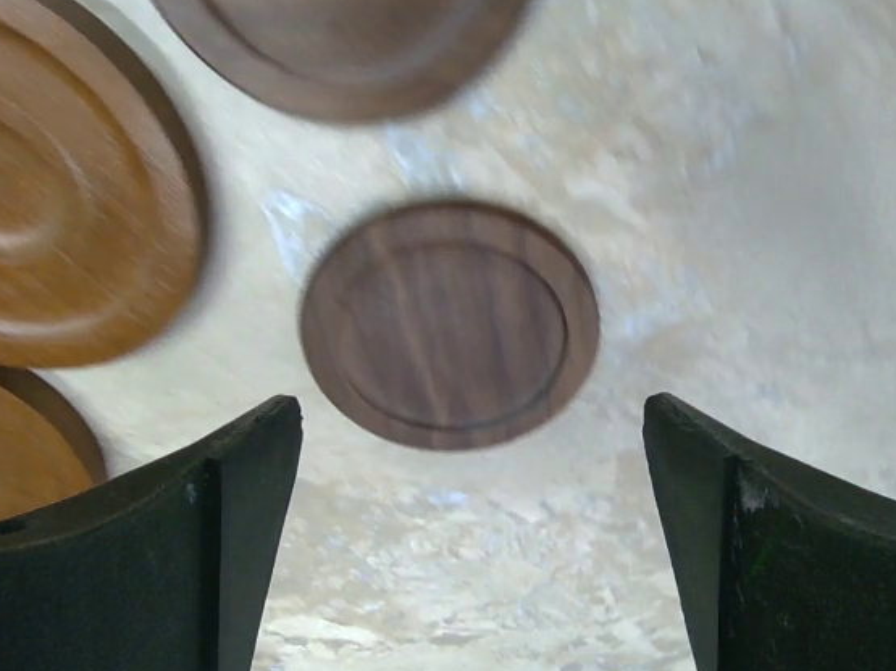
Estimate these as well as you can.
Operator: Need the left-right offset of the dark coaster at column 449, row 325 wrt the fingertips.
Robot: 0.7 cm to the left.
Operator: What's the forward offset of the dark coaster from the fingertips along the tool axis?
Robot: 3.9 cm.
